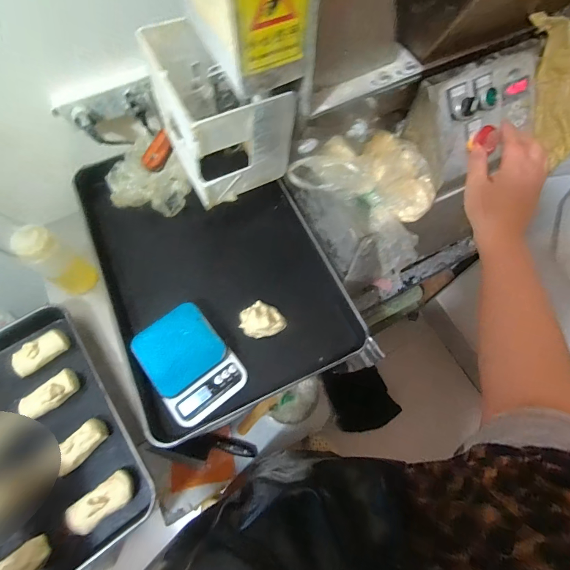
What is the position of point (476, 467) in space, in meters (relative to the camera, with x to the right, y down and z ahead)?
(0.146, 0.139, 0.256)

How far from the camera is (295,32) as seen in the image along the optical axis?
0.32 m

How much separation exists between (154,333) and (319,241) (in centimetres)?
34.6

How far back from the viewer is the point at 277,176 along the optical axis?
50.4 cm

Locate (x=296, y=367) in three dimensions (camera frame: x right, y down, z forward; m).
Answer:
(0.026, 0.184, 0.753)

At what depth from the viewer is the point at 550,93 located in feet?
1.64

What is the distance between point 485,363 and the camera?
36.8 cm

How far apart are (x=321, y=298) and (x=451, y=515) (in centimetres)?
54.9

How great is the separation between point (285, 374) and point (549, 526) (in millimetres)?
579

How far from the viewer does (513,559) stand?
0.19 meters

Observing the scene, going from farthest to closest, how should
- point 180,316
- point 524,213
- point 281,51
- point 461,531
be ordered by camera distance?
point 180,316
point 524,213
point 281,51
point 461,531

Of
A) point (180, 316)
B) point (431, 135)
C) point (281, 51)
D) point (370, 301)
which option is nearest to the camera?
point (281, 51)

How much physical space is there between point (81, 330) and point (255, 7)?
616mm

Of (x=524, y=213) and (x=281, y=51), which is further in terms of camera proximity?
(x=524, y=213)

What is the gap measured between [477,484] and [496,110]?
49.9 centimetres

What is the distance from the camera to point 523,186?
372 mm

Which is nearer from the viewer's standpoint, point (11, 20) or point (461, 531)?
point (461, 531)

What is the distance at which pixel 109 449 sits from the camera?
1.885 feet

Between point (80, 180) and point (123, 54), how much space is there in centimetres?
26.0

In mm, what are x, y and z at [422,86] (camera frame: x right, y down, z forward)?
(187, -269, 456)

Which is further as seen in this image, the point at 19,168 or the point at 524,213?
the point at 19,168

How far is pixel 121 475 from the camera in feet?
1.73

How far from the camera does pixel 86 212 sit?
2.240 ft
